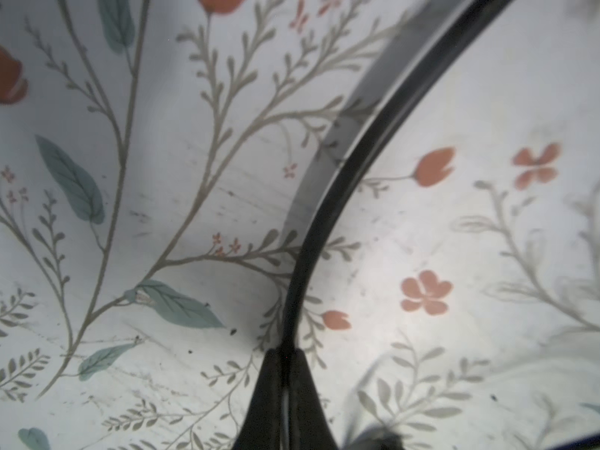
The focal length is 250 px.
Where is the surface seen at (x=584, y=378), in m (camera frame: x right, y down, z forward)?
(0.097, 0.049, 0.094)

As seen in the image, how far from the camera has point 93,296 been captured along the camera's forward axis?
9.8cm

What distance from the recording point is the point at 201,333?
0.10m

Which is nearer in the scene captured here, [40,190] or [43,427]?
[40,190]

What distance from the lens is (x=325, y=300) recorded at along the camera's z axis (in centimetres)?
9.1

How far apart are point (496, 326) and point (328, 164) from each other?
76mm

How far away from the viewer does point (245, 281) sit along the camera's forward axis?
0.09m

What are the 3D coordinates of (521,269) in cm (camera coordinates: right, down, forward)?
(6.8, 1.3, 8.3)

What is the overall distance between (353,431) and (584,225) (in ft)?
0.35

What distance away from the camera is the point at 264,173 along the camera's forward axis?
0.256 ft

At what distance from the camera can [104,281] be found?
3.74 inches

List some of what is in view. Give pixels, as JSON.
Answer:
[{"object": "black cable", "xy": [329, 202]}]

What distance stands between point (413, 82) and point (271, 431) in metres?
0.09

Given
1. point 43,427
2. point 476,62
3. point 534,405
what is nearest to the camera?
point 476,62

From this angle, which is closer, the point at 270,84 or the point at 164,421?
the point at 270,84

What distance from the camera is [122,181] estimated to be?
81mm

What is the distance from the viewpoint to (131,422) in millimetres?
120

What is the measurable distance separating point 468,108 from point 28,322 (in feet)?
0.59
